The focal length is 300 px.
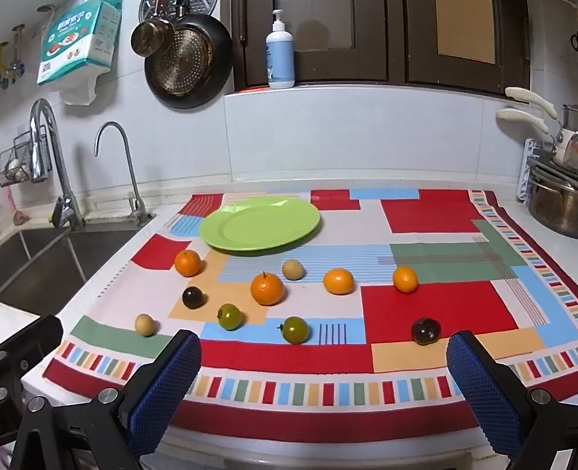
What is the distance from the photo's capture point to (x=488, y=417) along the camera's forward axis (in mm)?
62

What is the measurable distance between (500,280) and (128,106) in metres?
0.862

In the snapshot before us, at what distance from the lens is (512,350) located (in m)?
0.232

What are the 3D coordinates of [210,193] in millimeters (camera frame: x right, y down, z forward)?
(-189, -99, 699)

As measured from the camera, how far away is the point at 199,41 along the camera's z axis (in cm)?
50.7

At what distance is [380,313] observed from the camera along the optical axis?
12.59 inches

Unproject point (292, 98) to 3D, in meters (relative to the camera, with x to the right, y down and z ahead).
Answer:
(0.002, -0.290, 0.589)

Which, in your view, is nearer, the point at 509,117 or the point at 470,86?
the point at 509,117

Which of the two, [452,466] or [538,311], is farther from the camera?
[538,311]

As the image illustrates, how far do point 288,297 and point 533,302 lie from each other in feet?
1.071

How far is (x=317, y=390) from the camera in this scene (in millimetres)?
240

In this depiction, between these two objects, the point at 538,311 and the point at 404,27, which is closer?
the point at 538,311

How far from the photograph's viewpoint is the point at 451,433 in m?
0.174

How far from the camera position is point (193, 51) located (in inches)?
20.46

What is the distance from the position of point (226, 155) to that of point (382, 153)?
0.351 m

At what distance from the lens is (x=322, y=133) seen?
0.616 meters

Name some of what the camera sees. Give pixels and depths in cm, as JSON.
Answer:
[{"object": "green tomato", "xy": [296, 328], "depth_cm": 28.8}, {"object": "dark plum", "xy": [426, 331], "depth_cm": 26.0}, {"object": "biggest orange", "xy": [267, 288], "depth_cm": 34.1}, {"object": "pale longan", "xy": [144, 325], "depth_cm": 30.8}, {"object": "green plate", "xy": [259, 225], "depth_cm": 54.9}]

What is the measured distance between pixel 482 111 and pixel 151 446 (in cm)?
74.1
